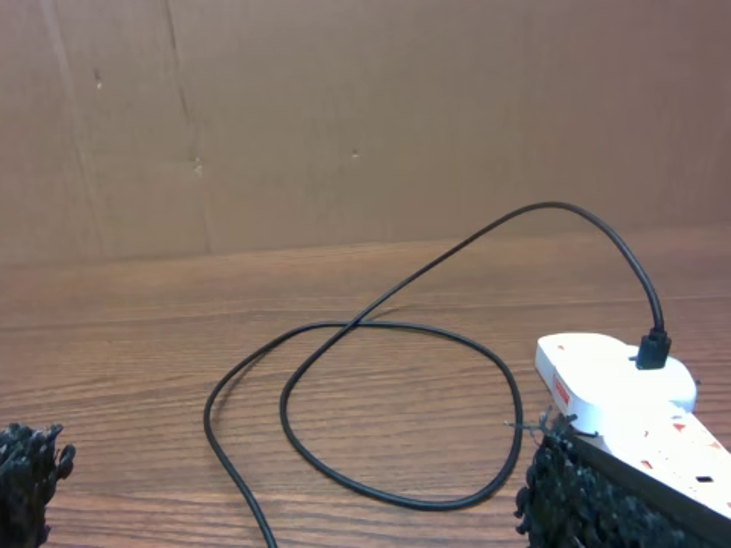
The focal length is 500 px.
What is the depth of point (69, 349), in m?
0.49
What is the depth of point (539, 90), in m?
0.54
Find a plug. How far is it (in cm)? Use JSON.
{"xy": [655, 343], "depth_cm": 27.7}
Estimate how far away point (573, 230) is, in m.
0.60
